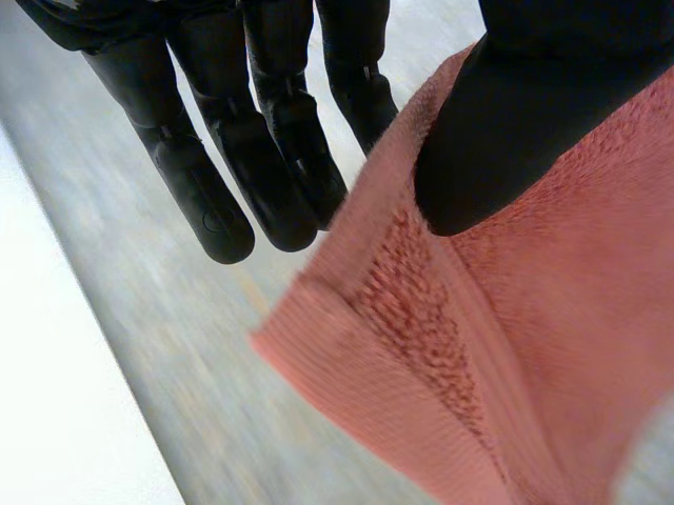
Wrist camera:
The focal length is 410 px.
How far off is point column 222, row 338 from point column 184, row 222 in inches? As the crow flies, point column 184, row 222 to point column 222, row 338 is 8.0 in.
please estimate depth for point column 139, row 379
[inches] From where the picture was taken, point column 139, row 379 is about 23.5 in away.
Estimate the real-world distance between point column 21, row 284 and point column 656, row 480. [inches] The straight-line distance between point column 21, row 284 and point column 656, row 480 is 33.6 in.
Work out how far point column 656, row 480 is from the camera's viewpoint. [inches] Measured from the camera, point column 656, row 480 is 17.4 in away.
